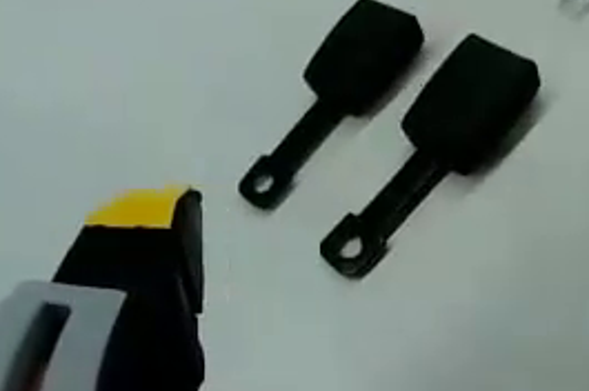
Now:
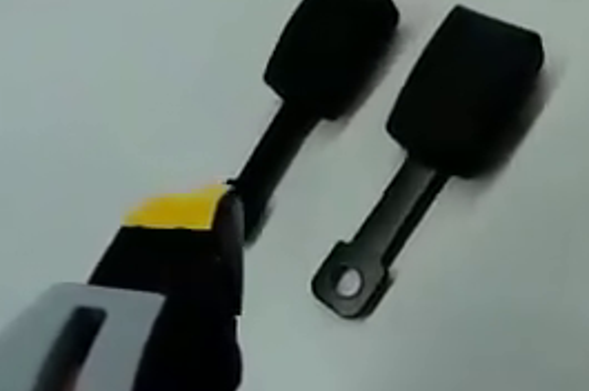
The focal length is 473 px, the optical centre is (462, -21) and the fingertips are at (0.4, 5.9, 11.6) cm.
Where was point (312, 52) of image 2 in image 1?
[346, 59]
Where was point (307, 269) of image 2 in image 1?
[318, 234]
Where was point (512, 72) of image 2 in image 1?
[511, 92]
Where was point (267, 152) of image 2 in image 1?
[299, 137]
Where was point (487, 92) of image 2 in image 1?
[488, 106]
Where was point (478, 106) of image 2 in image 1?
[479, 117]
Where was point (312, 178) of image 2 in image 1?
[334, 161]
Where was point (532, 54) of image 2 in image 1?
[530, 79]
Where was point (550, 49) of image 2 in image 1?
[545, 77]
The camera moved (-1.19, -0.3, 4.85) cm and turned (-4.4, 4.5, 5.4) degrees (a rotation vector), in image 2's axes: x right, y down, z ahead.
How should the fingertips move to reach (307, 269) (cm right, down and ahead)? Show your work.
In image 1: (318, 234)
Lens distortion: too large to triangulate
Estimated depth ≈ 18.5 cm
Right of the camera ≈ -7.3 cm
Down from the camera ≈ 13.8 cm
From the fingertips = (right, down, depth) − fingertips = (-7.3, 13.8, 18.5) − (0.4, 5.9, 11.6) = (-7.7, 7.9, 6.9) cm
Between the fingers? no
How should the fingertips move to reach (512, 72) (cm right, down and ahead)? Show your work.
In image 1: (511, 92)
Lens distortion: small
With the camera's turn undone = (511, 92) rotated by (4.4, -4.5, -5.4) degrees = (482, 50)
Parallax in x = 482 − 512 = -30 px
Pixels from centre = 482 − 462 = 20 px
Depth = (focal length × move right − pixels from centre × move ahead) / parallax = (473 × (-1.19) − 20 × 4.85) / (-30) = (-562.87 − 97) / (-30) = -659.87 / (-30) = 22.0 cm
Right of the camera = (x − centre x) × depth / focal length = (512 − 462) × 22.0 / 473 = 2.3 cm
Down from the camera = (y − centre y) × depth / focal length = (72 − (-21)) × 22.0 / 473 = 4.3 cm
From the fingertips = (right, down, depth) − fingertips = (2.3, 4.3, 22.0) − (0.4, 5.9, 11.6) = (1.9, -1.6, 10.4) cm
Between the fingers? no
